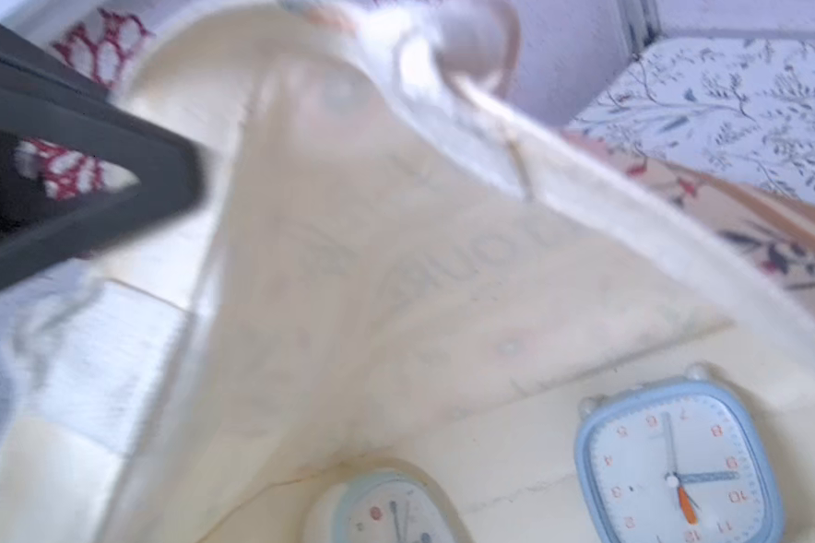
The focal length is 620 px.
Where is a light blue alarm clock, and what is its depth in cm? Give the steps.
Position in the image: (672, 462)
Edges: (589, 509), (766, 455)
Size in pixels = √((766 - 589)² + (509 - 455)²) = 185 px
Physical size ≈ 8.2 cm
Depth = focal length × physical size / size in pixels = 620 × 8.2 / 185 = 27.5 cm
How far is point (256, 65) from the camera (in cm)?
15.1
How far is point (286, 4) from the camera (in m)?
0.138
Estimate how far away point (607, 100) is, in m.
0.709
